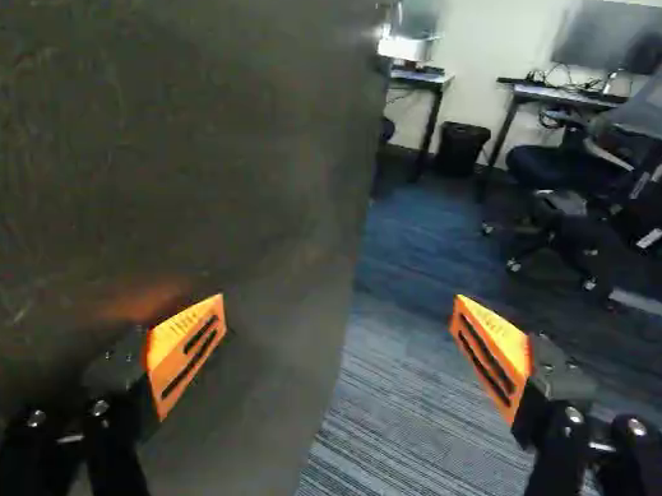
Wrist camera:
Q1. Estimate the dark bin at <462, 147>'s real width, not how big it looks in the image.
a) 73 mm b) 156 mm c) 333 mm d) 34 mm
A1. c) 333 mm

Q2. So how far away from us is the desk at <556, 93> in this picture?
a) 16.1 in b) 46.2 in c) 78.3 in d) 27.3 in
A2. c) 78.3 in

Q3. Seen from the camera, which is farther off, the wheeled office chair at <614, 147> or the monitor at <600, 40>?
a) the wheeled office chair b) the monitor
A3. b) the monitor

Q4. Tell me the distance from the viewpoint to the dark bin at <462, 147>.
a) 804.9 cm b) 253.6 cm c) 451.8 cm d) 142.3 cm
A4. b) 253.6 cm

